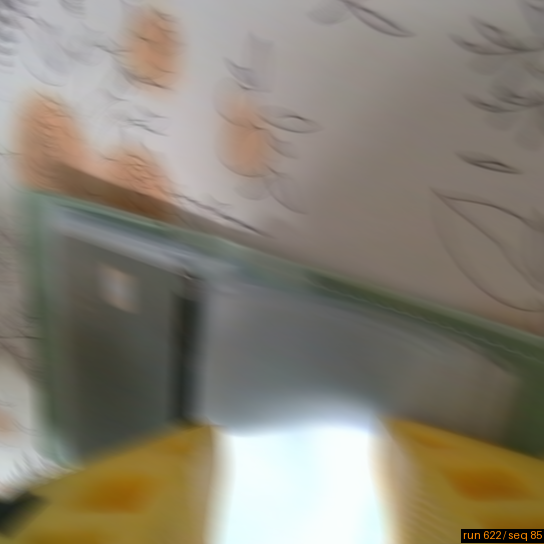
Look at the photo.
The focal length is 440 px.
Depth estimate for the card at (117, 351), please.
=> Maybe 12.6 centimetres.
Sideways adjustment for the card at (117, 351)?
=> Looks like 5.2 centimetres left.
